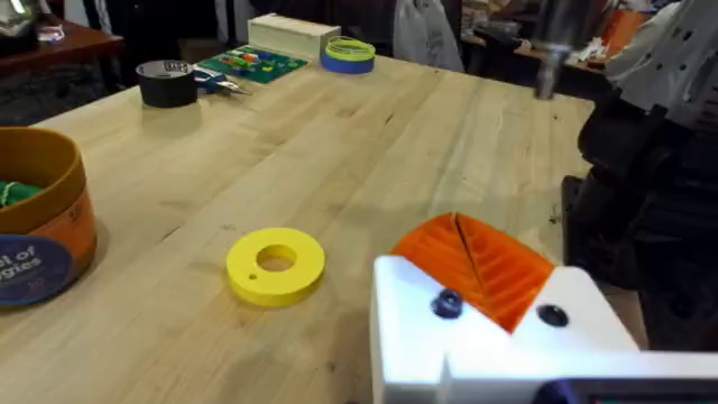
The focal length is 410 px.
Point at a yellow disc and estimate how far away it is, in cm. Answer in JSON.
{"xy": [267, 287], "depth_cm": 34.6}
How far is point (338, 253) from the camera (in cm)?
41.2
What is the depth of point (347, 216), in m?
0.464
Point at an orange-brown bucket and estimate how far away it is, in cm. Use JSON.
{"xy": [48, 236], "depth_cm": 30.4}
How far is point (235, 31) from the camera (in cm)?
261.1
